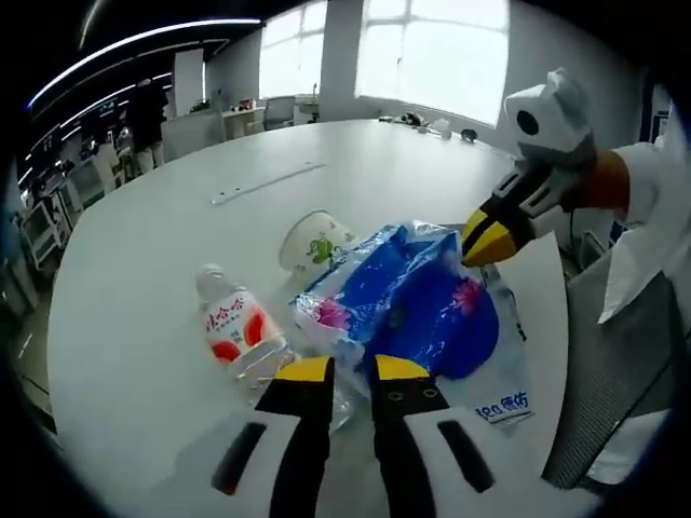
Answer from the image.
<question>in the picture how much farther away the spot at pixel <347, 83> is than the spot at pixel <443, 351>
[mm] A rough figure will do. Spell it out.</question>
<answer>Two thousand one hundred seventy-five millimetres.</answer>
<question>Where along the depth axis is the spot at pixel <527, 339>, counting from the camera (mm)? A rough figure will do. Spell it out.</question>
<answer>One hundred eighty-six millimetres.</answer>
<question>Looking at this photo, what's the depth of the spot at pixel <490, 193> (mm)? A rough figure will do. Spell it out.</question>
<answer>Four hundred ninety-nine millimetres.</answer>
